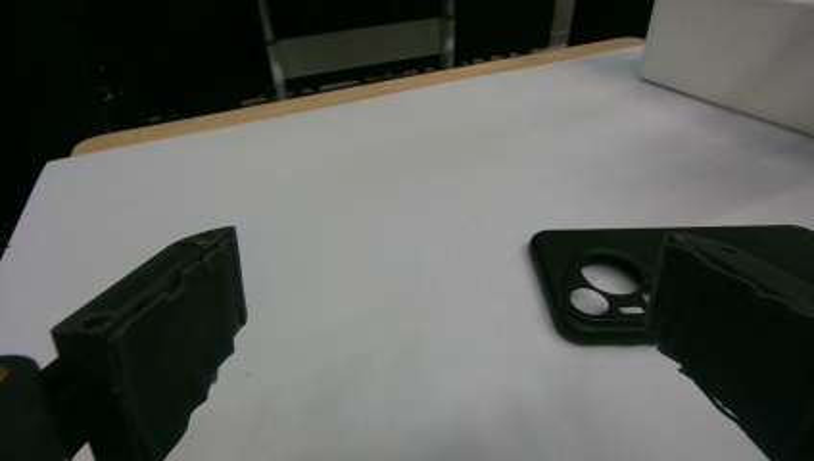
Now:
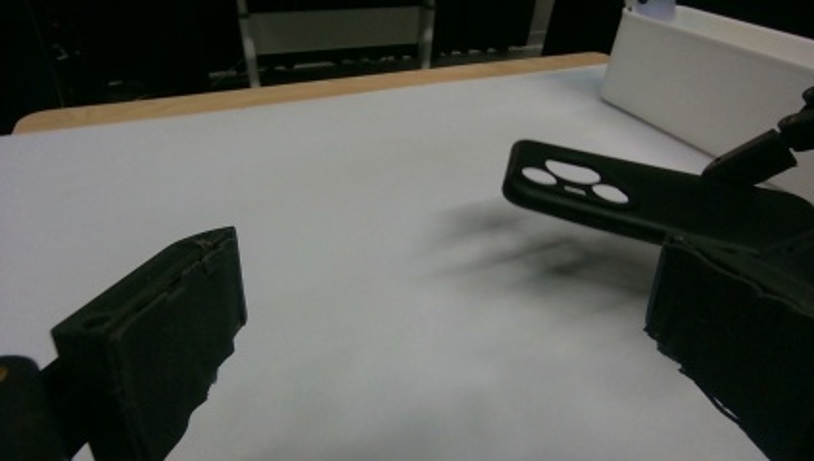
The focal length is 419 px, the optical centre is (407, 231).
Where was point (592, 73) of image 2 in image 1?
[627, 56]
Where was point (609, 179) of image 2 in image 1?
moved
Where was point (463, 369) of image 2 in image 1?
[527, 351]
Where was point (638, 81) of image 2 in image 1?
[680, 55]
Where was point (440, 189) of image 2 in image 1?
[482, 176]
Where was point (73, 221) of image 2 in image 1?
[127, 230]
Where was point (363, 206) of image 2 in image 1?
[405, 198]
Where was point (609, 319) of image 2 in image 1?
hidden
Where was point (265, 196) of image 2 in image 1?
[307, 195]
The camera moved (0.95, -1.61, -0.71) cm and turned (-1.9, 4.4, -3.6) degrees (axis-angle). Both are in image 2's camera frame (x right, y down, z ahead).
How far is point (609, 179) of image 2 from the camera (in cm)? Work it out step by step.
Match in image 1: it moved, so can't triangulate
Depth ≈ 22.8 cm
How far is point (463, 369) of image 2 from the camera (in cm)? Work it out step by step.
Match in image 1: (527, 351)
Lens distortion: small
With the camera's turn undone = (527, 351) rotated by (1.9, -4.4, 3.6) degrees = (485, 340)
Parallax in y = 340 - 369 = -29 px
Pixels from centre = 340 - 231 = 109 px
Depth = (focal length · move down - pixels from centre · move ahead) / parallax = (419 · (-1.61) - 109 · (-0.71)) / (-29) = (-674.59 - (-77.39)) / (-29) = -597.2 / (-29) = 20.6 cm
